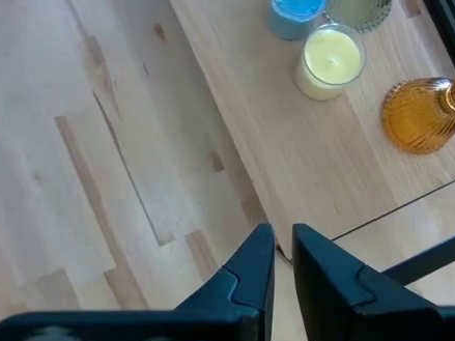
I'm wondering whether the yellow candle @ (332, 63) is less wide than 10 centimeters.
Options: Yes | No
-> Yes
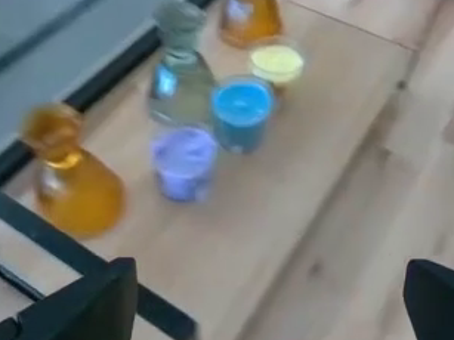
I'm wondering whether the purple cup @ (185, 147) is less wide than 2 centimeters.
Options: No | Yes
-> No
